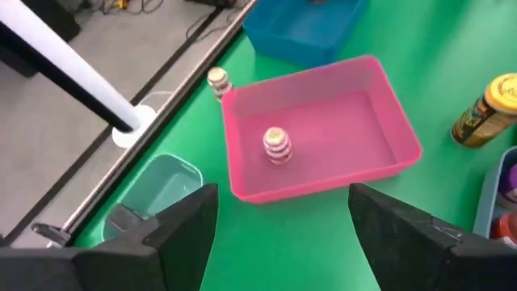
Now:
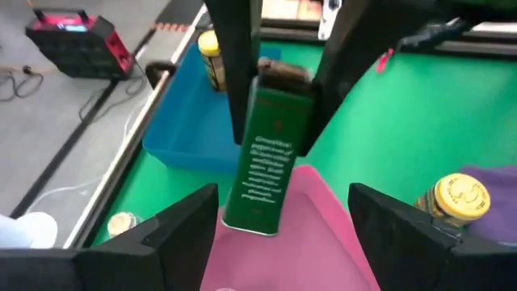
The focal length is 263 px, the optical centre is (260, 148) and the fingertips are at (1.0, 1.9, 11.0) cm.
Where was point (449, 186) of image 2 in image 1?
[501, 82]
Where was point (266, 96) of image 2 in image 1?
out of view
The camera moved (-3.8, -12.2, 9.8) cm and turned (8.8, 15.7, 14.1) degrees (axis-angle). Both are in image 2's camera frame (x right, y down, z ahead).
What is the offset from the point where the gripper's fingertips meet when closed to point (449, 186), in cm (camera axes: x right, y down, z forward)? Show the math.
Same point in image 1: (501, 82)
Lens distortion: small
Without the rotation = (501, 82) rotated by (-8.8, -15.7, -14.1) degrees = (375, 93)
Shift in y = 93 - 186 = -93 px
Pixels from centre = 93 - 148 = -55 px
Depth = (focal length * move down - pixels from centre * move ahead) / shift = (263 * (-12.2) - (-55) * 9.8) / (-93) = (-3208.6 - (-539)) / (-93) = -2669.6 / (-93) = 28.7 cm
Right of the camera: about 20.9 cm
Down from the camera: about 4.2 cm
Offset = (right, down, depth) - fingertips = (20.9, 4.2, 28.7) - (1.0, 1.9, 11.0) = (19.9, 2.3, 17.7) cm
Would closing now pinch that exact spot? no
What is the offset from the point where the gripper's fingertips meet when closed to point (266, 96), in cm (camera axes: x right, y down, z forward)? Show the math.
Same point in image 1: out of view, so can't triangulate
Depth by eye: about 10.7 cm
Right of the camera = (x - centre x) * depth / focal length = (266 - 260) * 10.7 / 263 = 0.2 cm
Down from the camera = (y - centre y) * depth / focal length = (96 - 148) * 10.7 / 263 = -2.1 cm
Offset = (right, down, depth) - fingertips = (0.2, -2.1, 10.7) - (1.0, 1.9, 11.0) = (-0.8, -4.0, -0.3) cm
Would closing now pinch that exact spot? no
